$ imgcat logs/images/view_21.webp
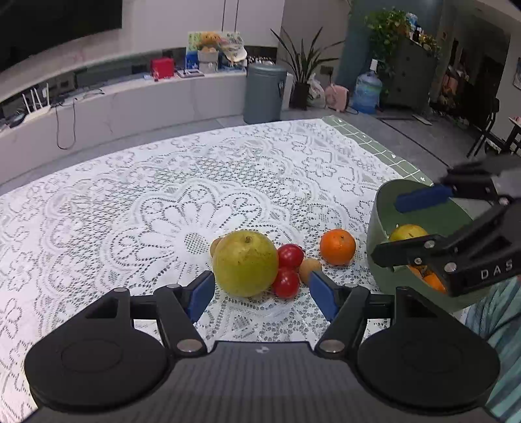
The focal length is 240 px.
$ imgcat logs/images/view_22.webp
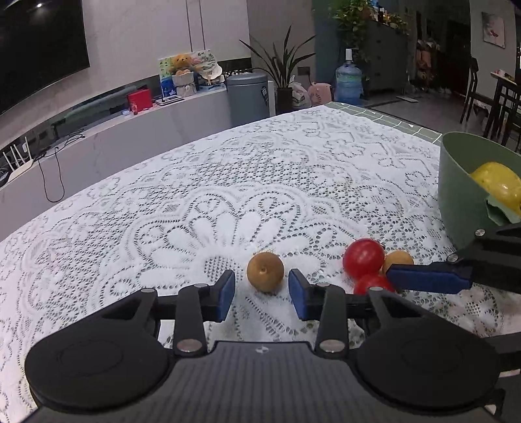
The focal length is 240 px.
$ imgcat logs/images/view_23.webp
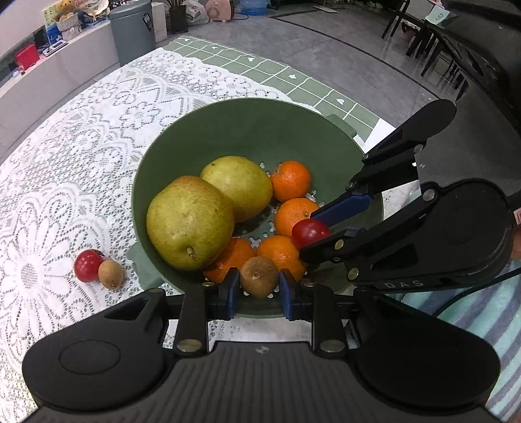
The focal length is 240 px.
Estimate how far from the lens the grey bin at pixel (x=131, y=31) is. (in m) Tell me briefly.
The depth is 0.87 m.
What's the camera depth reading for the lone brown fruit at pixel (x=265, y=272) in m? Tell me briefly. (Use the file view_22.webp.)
About 0.16 m.
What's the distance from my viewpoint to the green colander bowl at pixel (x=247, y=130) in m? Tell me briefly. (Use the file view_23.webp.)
It's 0.24 m away.
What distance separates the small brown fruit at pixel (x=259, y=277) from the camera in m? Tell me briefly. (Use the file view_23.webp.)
Around 0.14 m.
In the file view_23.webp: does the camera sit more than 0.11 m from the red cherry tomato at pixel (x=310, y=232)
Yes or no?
Yes
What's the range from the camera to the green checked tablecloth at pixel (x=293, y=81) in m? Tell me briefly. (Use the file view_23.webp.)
Roughly 0.38 m.
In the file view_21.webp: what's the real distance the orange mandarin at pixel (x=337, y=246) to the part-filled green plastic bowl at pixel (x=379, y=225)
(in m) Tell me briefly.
That's roughly 0.06 m.
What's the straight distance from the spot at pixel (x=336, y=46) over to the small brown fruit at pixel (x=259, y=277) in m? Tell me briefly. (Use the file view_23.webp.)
Best guess: 1.94 m.
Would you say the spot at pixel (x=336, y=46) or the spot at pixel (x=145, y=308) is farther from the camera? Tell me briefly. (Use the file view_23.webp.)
The spot at pixel (x=336, y=46) sits farther back.
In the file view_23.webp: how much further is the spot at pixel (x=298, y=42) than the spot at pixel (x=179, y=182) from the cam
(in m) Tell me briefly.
It's 1.22 m deeper.
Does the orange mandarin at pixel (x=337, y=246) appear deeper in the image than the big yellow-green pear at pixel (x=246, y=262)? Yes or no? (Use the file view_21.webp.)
Yes
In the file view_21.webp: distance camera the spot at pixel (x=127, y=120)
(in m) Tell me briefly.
Approximately 1.21 m.
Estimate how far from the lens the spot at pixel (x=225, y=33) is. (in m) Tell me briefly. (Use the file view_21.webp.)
About 1.33 m from the camera.
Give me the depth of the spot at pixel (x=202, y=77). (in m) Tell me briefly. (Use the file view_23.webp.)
I'd estimate 0.37 m.
